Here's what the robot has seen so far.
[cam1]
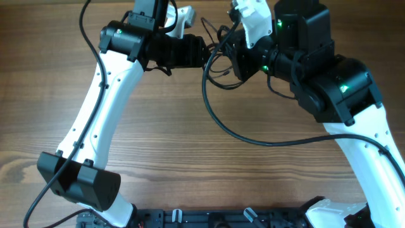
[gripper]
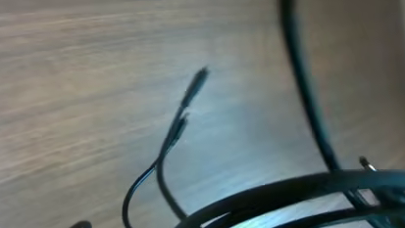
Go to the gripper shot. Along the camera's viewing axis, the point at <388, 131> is 28.3 inches out.
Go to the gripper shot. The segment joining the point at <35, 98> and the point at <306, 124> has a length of 16.6 inches.
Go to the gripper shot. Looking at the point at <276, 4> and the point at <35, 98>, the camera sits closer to the point at <35, 98>.
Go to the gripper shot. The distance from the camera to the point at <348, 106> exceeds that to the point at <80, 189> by 11.8 inches.
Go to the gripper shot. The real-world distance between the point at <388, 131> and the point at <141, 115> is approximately 23.4 inches.
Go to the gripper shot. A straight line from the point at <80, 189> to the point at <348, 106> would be 20.4 inches long.
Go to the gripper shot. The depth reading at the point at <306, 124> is 21.7 inches.
